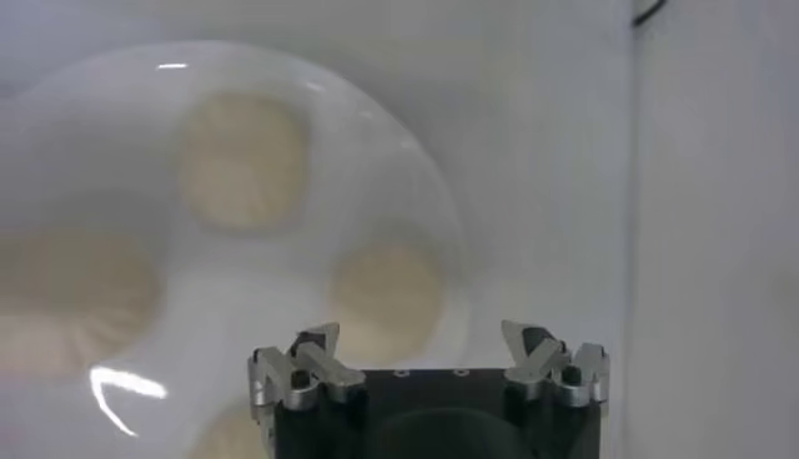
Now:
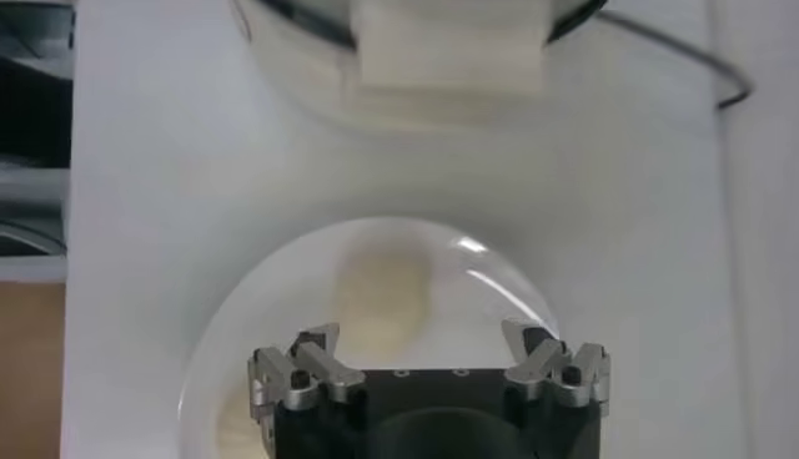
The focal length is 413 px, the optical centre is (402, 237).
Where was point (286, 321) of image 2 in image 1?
[94, 169]
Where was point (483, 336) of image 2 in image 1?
[365, 217]
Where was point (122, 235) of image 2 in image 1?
out of view
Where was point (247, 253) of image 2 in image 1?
[34, 70]
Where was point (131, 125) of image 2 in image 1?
out of view
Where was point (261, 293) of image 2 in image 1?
[52, 123]
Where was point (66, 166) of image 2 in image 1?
out of view
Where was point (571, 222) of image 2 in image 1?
[472, 105]
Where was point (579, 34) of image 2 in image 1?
out of view
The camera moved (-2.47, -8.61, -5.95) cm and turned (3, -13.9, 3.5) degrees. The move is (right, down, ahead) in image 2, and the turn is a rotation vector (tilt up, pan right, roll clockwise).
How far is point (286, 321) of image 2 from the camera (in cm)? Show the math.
Same point in image 1: (94, 169)
Lens distortion: small
Corrected for the turn = (94, 169) rotated by (-3, 13.9, -3.5) degrees = (227, 212)
Disparity in y = 212 - 321 = -109 px
Pixels from centre = 212 - 237 = -25 px
Depth = (focal length * move down - pixels from centre * move ahead) / disparity = (413 * (-8.61) - (-25) * (-5.95)) / (-109) = (-3555.93 - 148.75) / (-109) = -3704.68 / (-109) = 34.0 cm
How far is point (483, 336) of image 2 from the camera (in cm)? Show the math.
Same point in image 1: (365, 217)
Lens distortion: small
Corrected for the turn = (365, 217) rotated by (-3, 13.9, -3.5) degrees = (465, 238)
Disparity in y = 238 - 336 = -98 px
Pixels from centre = 238 - 237 = 1 px
Depth = (focal length * move down - pixels from centre * move ahead) / disparity = (413 * (-8.61) - 1 * (-5.95)) / (-98) = (-3555.93 - (-5.95)) / (-98) = -3549.98 / (-98) = 36.2 cm
